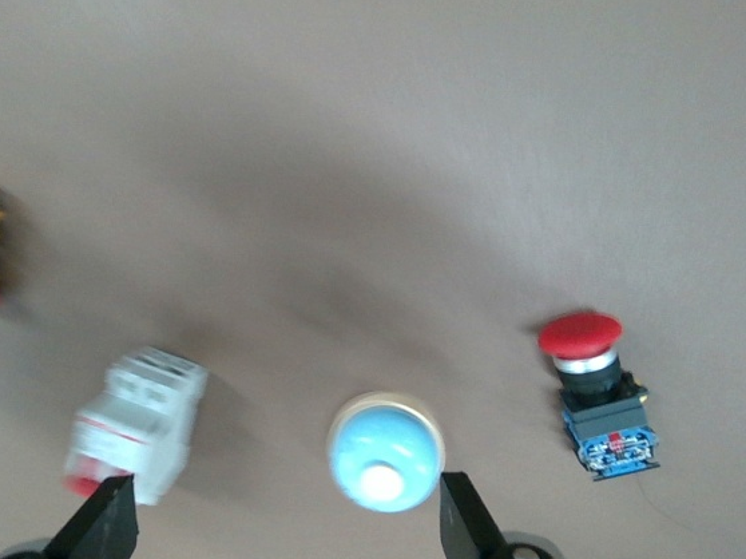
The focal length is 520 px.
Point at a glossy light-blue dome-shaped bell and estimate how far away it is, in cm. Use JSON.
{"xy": [385, 441], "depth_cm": 27.0}
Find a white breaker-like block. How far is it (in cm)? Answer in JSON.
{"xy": [133, 431], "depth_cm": 26.3}
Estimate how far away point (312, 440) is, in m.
0.313
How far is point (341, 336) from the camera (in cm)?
29.6
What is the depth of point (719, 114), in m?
0.239
